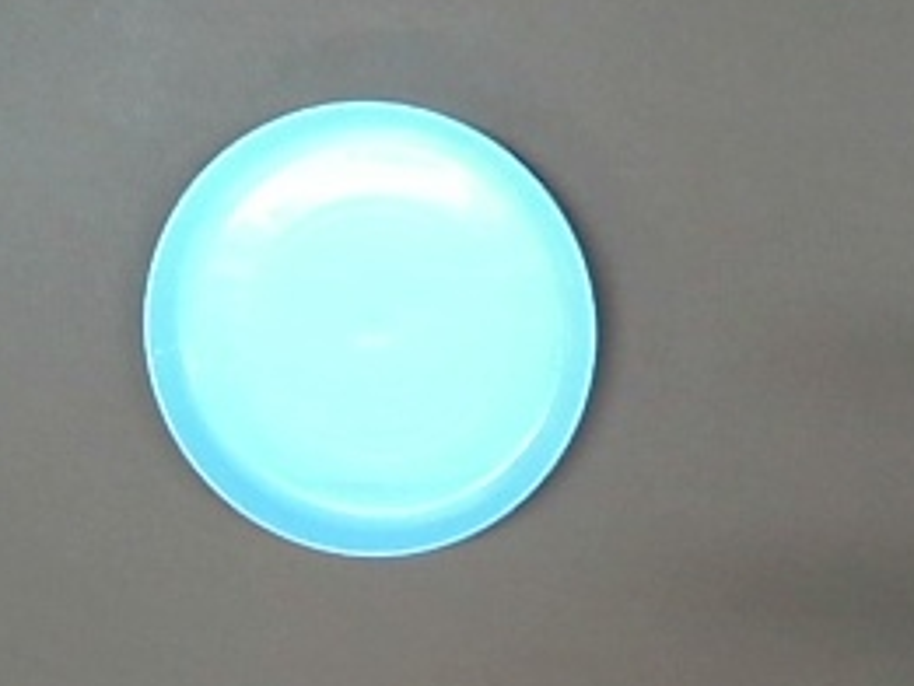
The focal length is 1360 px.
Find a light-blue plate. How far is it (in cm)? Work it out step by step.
Location: (372, 292)
Endpoints: (145, 329), (597, 329)
Apparent size = 597 − 145 = 452 px
True size ≈ 18.7 cm
Depth = focal length × true size / apparent size = 1360 × 18.7 / 452 = 56.3 cm
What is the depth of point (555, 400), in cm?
56.5
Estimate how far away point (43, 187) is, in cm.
56.6
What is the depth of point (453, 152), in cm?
54.8
